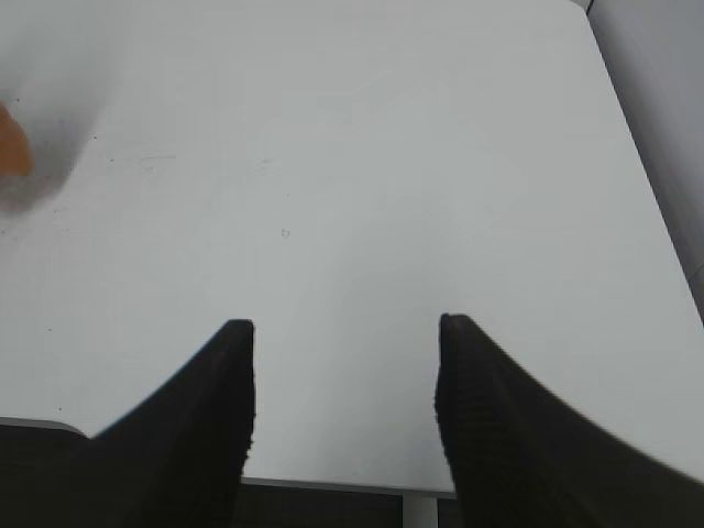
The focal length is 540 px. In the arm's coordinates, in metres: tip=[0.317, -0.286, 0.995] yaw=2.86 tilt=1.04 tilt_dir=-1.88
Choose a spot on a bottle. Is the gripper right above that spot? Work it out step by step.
Bottle: pixel (11, 142)
Spot straight below the gripper: (323, 523)
Error right in the image ≈ -0.233 m
Error up in the image ≈ 0.248 m
Image right, in the arm's axes = (cos(yaw), sin(yaw)) = (cos(2.86), sin(2.86)) = (-0.961, 0.278)
Image up, in the arm's axes = (-sin(yaw), cos(yaw)) = (-0.278, -0.961)
Move = error right × image right + error up × image up = -0.233 × (-0.961, 0.278) + 0.248 × (-0.278, -0.961) = (0.155, -0.303) m
Goal = tip + move = (0.317, -0.286) + (0.155, -0.303) = (0.472, -0.589) m
Length of the move = √(0.155² + (-0.303)²) = 0.340 m
Lined up (within 0.02 m)? 0.340 ≥ 0.02, so no
